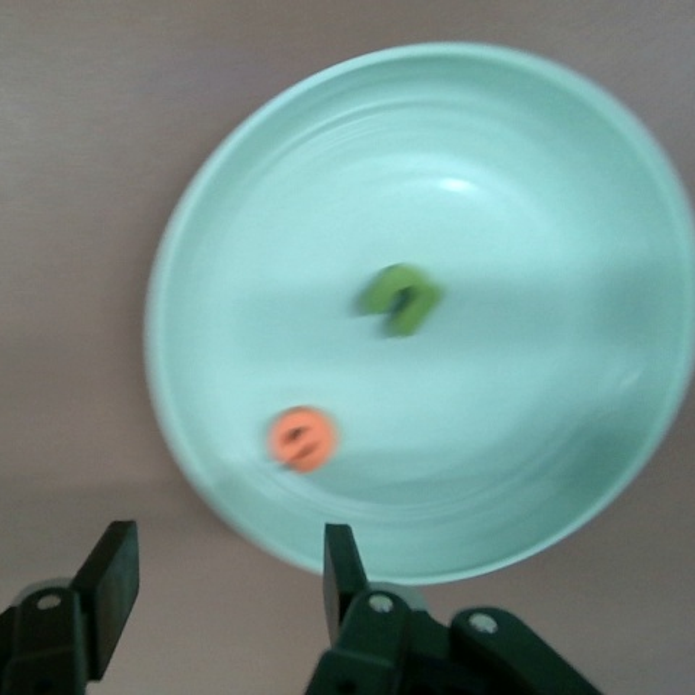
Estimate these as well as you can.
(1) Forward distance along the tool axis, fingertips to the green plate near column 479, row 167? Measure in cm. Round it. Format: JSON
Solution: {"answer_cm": 5}
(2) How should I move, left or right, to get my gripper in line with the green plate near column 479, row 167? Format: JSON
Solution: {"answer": "right"}
